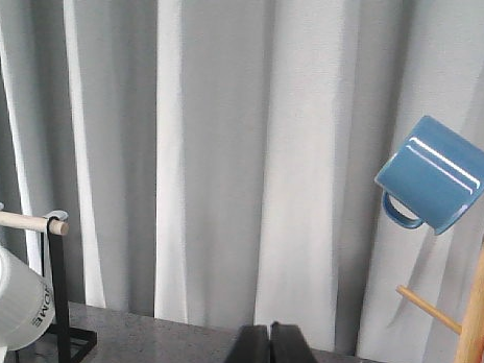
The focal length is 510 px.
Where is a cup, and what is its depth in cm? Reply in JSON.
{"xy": [438, 172], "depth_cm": 37.3}
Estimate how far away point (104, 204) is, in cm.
65.3
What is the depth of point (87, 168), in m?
0.63
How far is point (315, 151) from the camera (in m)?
0.55
